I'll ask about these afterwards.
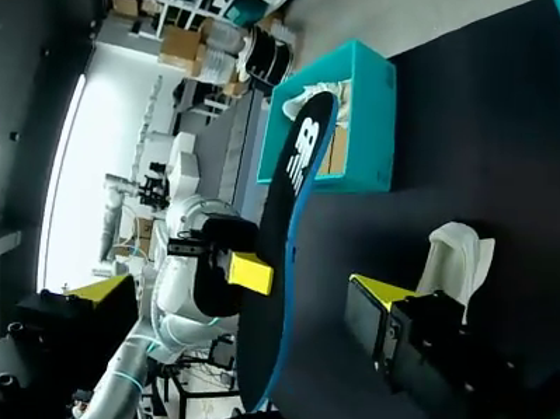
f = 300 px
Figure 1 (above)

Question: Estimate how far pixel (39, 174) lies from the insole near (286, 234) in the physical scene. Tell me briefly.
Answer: Best guess: 495.7 cm.

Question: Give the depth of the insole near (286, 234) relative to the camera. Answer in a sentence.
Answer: That's 19.1 cm.

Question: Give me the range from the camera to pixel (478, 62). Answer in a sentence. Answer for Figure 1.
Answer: The depth is 40.8 cm.

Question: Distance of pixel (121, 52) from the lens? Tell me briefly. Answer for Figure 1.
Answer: Roughly 395.1 cm.

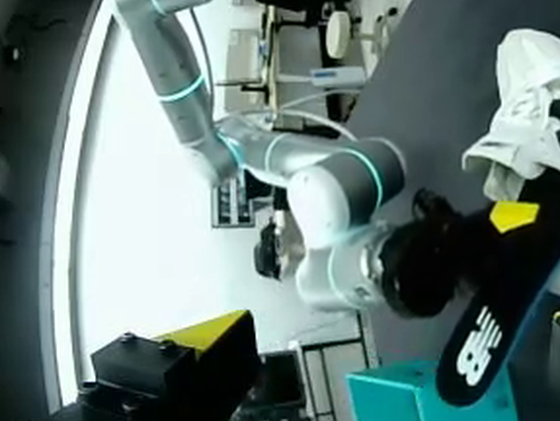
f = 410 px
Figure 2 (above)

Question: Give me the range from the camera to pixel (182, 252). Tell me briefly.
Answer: 336.1 cm.

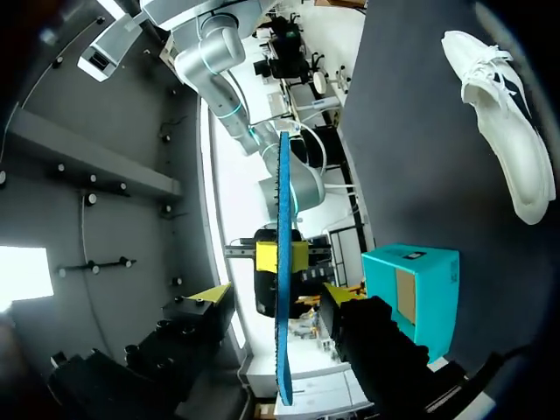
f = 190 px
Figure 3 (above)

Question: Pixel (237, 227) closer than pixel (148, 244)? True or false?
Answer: False.

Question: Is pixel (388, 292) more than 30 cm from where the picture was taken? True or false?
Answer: True.

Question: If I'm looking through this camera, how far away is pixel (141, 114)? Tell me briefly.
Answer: Around 225.8 cm.

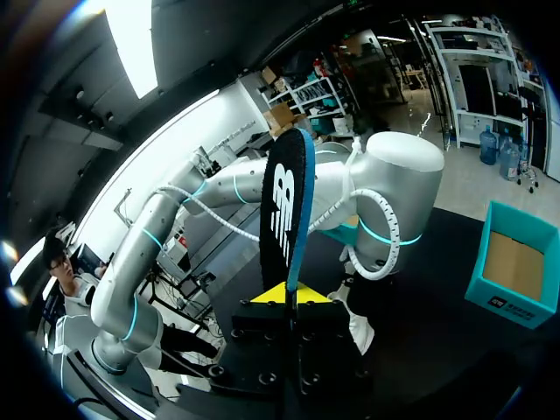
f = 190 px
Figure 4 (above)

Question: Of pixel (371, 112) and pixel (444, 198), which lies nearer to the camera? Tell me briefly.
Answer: Closer: pixel (444, 198)

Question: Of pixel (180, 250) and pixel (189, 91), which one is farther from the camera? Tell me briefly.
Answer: Probably pixel (189, 91).

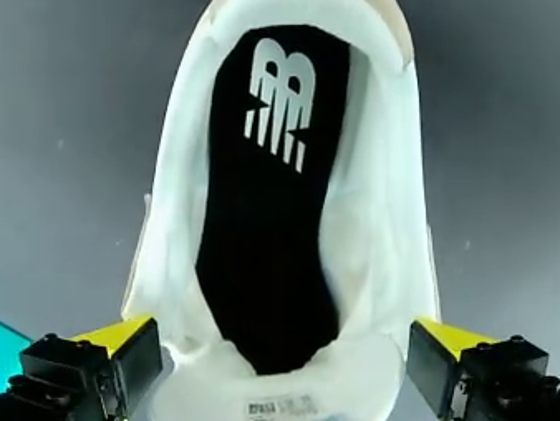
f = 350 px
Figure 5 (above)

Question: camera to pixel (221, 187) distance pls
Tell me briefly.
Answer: Roughly 16.3 cm from the viewpoint.

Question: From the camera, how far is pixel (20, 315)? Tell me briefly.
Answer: Around 26.6 cm.

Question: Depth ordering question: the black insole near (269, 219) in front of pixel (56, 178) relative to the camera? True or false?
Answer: True.

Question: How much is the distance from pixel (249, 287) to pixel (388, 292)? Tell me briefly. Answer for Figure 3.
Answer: About 300.1 cm, straight-line.

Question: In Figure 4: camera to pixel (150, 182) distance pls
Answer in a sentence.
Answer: The camera is 341.5 cm from pixel (150, 182).

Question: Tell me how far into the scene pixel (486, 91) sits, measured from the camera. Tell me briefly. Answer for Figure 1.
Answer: Roughly 39.9 cm from the viewpoint.

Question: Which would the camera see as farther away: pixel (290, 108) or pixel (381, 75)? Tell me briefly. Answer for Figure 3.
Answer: Pixel (290, 108), I'd say.

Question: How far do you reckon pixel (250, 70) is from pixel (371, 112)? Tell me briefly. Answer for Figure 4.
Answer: Straight line: 345.8 cm.

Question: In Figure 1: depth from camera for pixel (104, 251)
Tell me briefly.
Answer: Somewhere near 138.7 cm.

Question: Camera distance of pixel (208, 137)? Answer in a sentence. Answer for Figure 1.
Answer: The camera is 200.9 cm from pixel (208, 137).

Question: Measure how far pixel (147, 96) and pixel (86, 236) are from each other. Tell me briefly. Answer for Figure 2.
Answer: 141.9 cm

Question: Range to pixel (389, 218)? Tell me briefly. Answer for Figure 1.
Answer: About 58.2 cm.

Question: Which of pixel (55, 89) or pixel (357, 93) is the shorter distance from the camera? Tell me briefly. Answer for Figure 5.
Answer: Closer: pixel (357, 93)

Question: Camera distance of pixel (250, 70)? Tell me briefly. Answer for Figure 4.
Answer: 381.5 cm or so.

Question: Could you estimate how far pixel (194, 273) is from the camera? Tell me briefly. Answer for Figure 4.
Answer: 119.8 cm or so.

